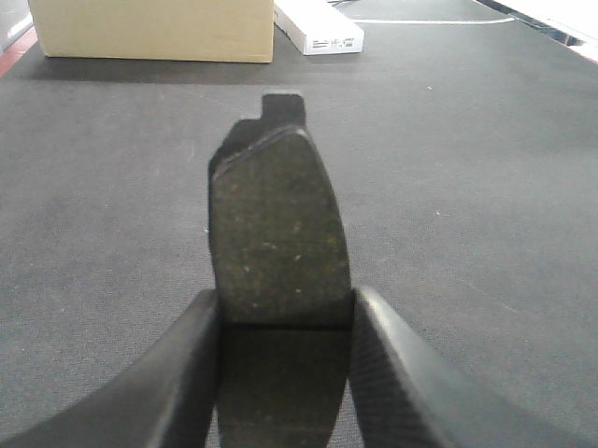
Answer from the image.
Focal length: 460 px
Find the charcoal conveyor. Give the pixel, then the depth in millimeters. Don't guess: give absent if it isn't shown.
(x=485, y=186), 613 mm
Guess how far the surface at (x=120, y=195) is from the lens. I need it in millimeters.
560 mm
